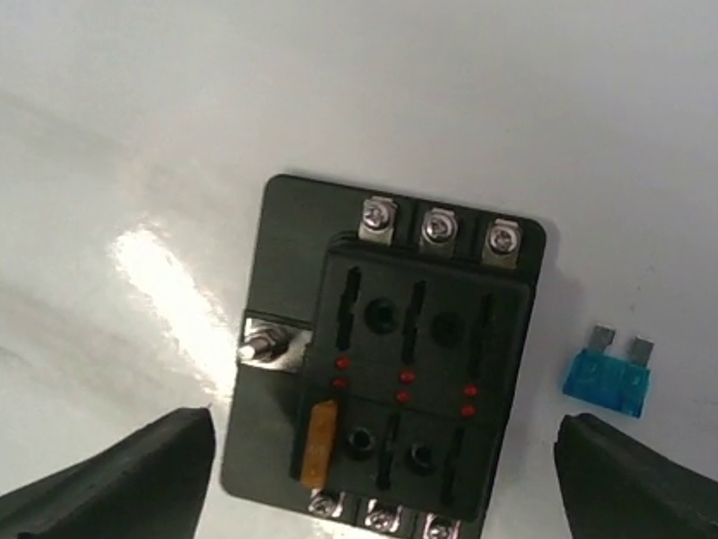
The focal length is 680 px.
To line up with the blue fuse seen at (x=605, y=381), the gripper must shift right.
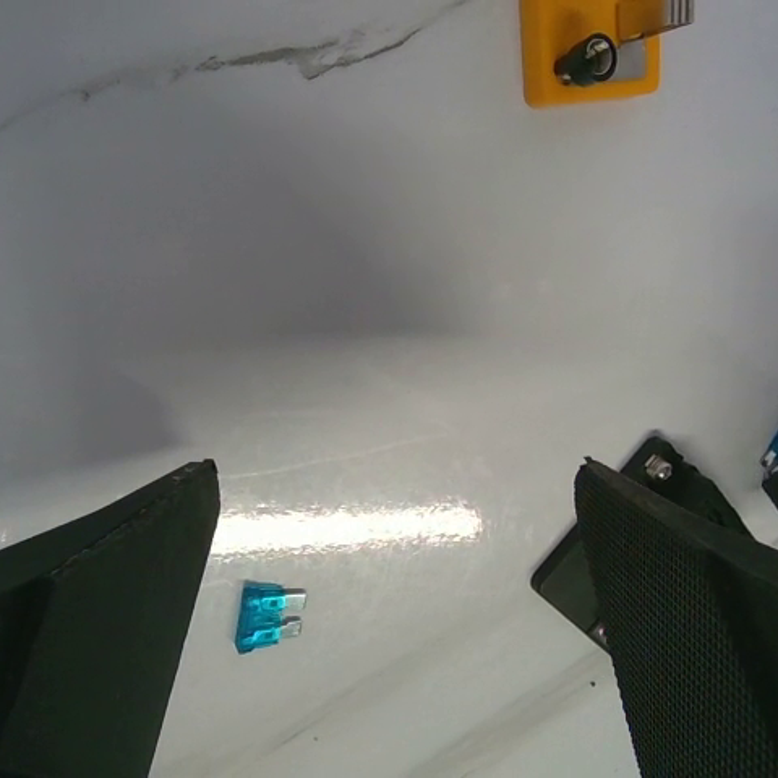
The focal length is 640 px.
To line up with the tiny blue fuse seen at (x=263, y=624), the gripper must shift left.
